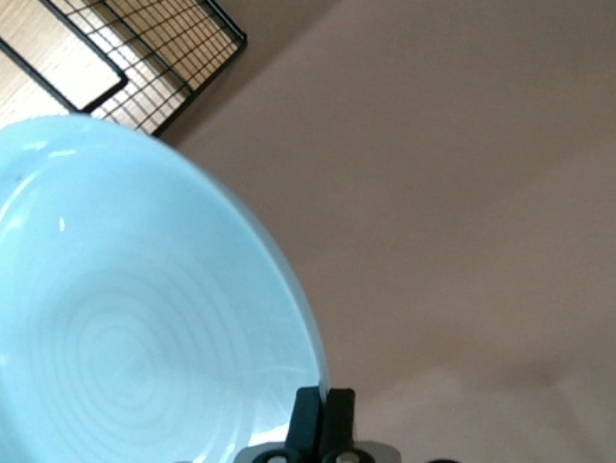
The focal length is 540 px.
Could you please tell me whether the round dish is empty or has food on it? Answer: The part of the dish in view is empty.
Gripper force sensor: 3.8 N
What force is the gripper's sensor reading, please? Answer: The gripper's force sensor reads 3.8 N.
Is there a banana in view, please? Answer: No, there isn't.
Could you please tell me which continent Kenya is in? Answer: Africa.
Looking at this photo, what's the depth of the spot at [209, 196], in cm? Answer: 16.2 cm.
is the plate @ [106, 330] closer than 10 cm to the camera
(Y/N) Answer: N.
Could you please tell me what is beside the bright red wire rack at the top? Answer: The wire rack is actually black.
